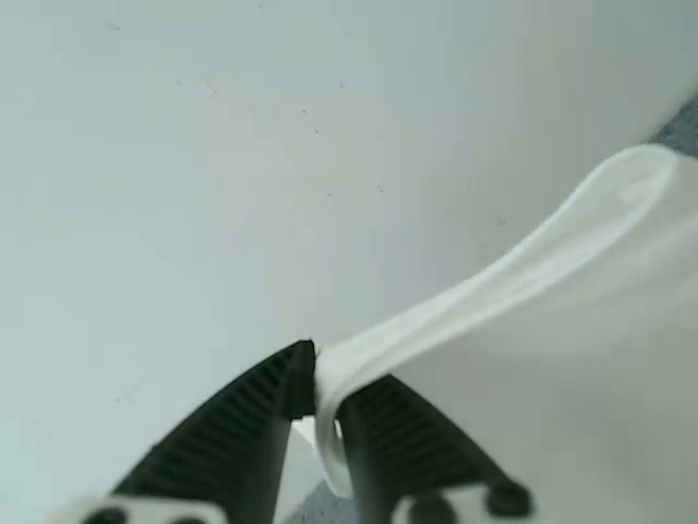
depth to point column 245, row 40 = 28.5 centimeters
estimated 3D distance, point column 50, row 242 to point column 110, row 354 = 8.3 centimeters
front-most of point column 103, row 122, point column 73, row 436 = Point column 103, row 122
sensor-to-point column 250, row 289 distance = 33.1 centimeters
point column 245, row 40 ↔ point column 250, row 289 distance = 15.3 centimeters
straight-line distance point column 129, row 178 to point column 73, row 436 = 19.3 centimeters
